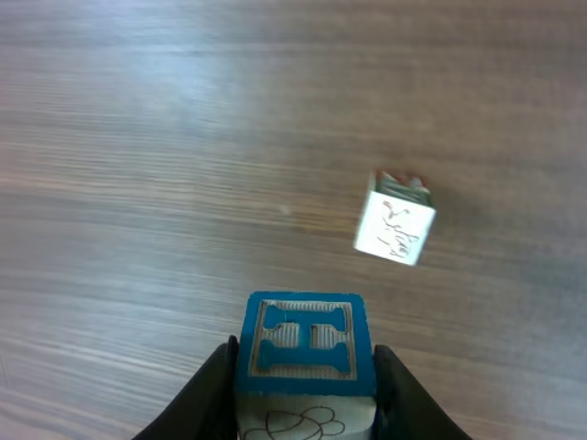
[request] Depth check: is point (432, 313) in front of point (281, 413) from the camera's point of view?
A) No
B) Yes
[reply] A
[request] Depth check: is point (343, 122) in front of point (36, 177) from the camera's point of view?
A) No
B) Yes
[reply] B
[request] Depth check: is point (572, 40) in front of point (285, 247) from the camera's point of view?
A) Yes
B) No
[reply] A
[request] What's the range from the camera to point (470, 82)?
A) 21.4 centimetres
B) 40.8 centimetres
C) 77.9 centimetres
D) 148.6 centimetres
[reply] A
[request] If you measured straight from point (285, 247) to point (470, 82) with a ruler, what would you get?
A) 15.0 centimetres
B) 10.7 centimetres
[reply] A
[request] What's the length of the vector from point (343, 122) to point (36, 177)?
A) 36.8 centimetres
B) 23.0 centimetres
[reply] B
